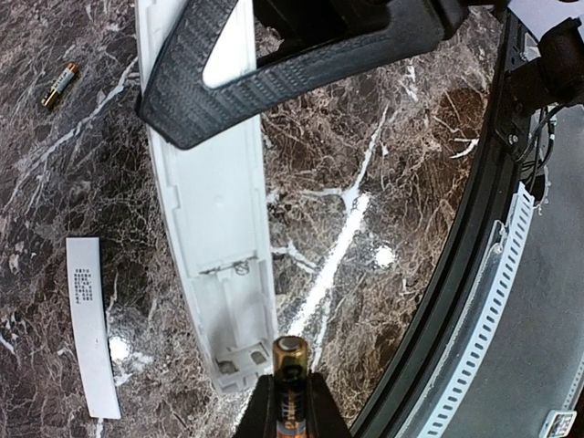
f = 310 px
For the log: distance between the thin white cover strip located at column 91, row 328 and the remote control located at column 210, row 191? A rough figure will do.
It comes to 196 mm.
How far is the surface at column 279, row 151 from me, looking through this camera? A rough figure will do.
248 mm from the camera.
Looking from the camera, how much further away is the surface at column 451, row 78 than the thin white cover strip located at column 91, row 328? A rough figure will do.
The surface at column 451, row 78 sits 105 mm further back.
Could you estimate how far the remote control located at column 210, row 191 is from the camera? A rough figure will do.
Somewhere near 80 mm.
Checking: how far is the surface at column 338, row 351 from the surface at column 295, row 130? A rough figure will do.
189 mm
Next, the distance between the surface at column 490, row 400 and the surface at column 451, row 78. A rough figure will do.
roughly 392 mm
The surface at column 295, row 130 — depth? A rough figure will do.
Somewhere near 253 mm.
